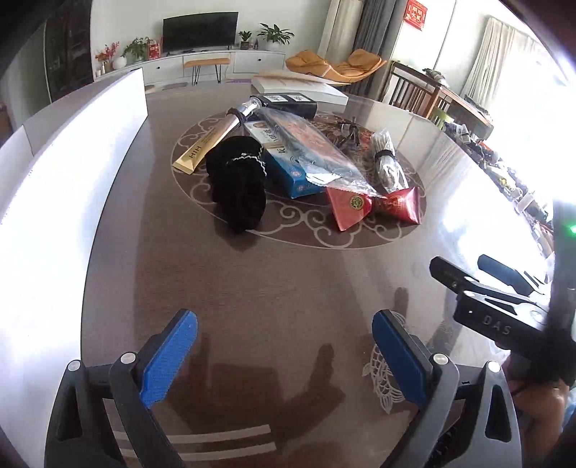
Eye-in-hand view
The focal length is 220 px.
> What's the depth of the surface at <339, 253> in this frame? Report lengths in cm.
Looks like 18.4 cm.
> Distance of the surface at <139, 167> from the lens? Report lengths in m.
The depth is 0.211 m.
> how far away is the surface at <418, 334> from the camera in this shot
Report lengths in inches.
That's 5.9 in.
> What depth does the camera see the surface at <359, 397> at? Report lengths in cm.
The surface at <359, 397> sits about 11.9 cm away.
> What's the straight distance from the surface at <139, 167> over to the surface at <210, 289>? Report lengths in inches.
roughly 7.2 in
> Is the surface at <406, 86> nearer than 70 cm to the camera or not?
No
